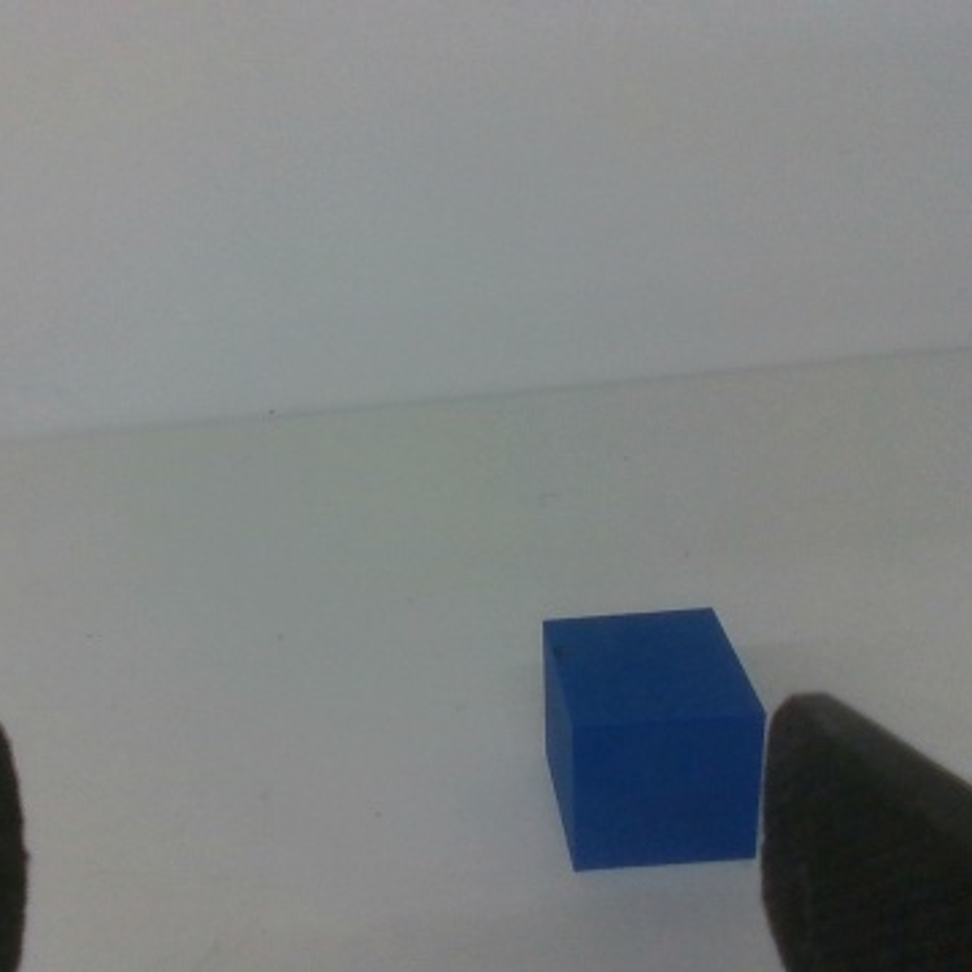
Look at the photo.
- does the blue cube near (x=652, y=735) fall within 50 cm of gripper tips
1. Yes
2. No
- 1
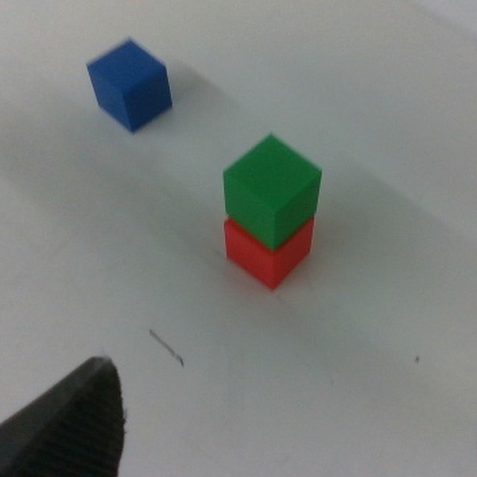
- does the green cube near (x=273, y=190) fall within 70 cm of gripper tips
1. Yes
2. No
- 1
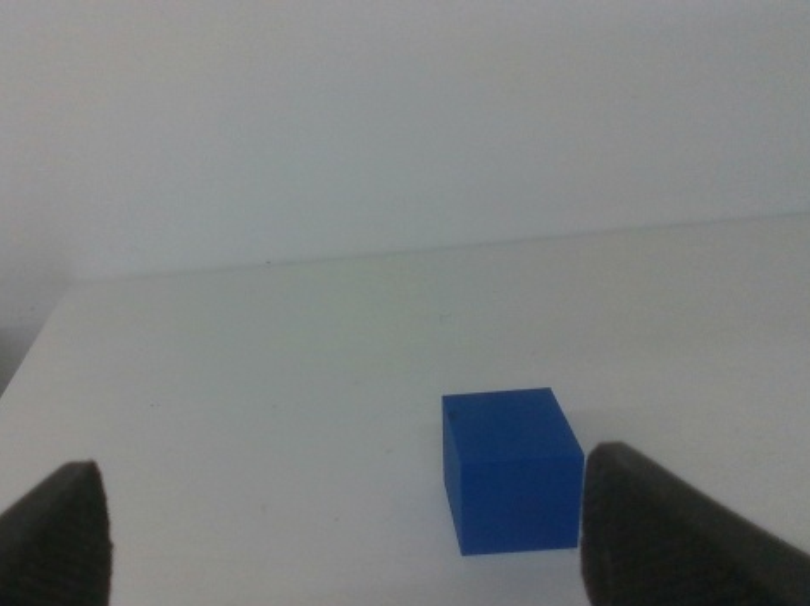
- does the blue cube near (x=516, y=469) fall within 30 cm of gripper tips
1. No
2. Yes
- 2
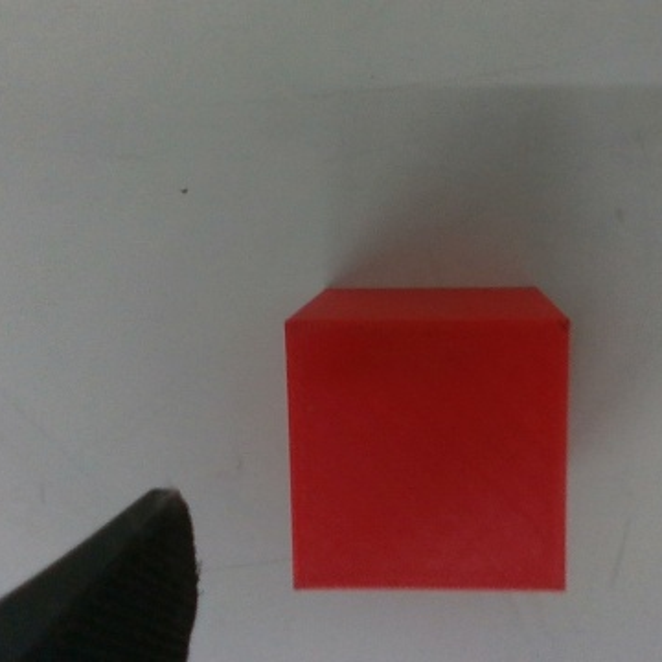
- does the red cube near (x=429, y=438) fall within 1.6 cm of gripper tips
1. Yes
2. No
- 2
